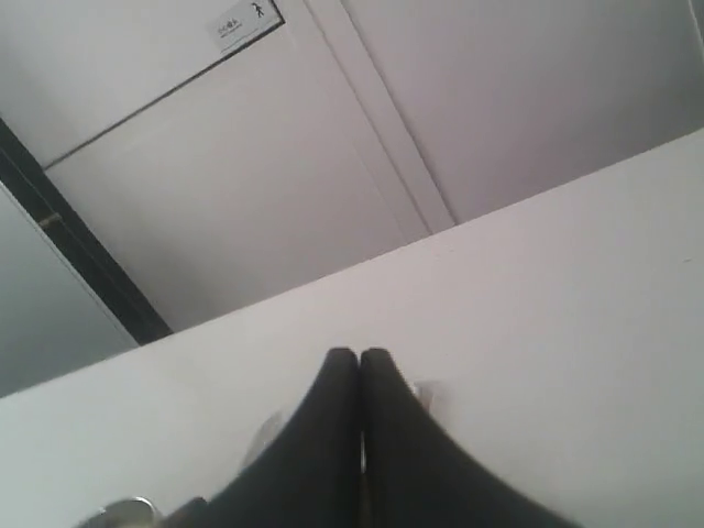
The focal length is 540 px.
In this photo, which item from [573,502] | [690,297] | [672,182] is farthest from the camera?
[672,182]

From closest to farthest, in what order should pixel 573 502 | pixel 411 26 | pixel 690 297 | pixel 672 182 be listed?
1. pixel 573 502
2. pixel 690 297
3. pixel 672 182
4. pixel 411 26

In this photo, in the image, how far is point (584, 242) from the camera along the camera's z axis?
23.83 inches

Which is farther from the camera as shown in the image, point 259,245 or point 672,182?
point 259,245

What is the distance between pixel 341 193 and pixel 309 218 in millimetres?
91

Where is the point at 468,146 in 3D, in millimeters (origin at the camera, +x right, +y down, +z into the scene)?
(227, -175, 1053)

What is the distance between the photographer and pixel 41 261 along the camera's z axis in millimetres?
1216

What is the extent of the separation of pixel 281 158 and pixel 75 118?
42.4 centimetres

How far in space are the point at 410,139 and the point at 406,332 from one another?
21.16 inches

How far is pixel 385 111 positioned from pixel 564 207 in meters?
0.450

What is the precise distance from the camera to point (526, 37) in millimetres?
964

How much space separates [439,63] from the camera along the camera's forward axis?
3.263ft

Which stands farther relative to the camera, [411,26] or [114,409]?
[411,26]

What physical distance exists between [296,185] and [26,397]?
0.633m

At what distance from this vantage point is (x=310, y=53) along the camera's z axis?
1.002 meters

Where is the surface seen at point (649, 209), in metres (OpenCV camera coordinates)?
(0.329, -0.030, 0.602)

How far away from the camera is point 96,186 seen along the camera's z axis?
3.829 ft

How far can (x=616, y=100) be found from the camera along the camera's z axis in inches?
39.08

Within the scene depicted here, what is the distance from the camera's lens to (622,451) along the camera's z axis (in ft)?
1.232

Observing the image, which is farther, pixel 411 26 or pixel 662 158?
pixel 411 26

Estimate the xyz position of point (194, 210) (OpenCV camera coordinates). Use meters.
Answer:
(-0.337, -0.057, 1.169)

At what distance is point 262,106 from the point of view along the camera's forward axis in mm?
1053

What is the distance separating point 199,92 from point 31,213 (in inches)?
18.64
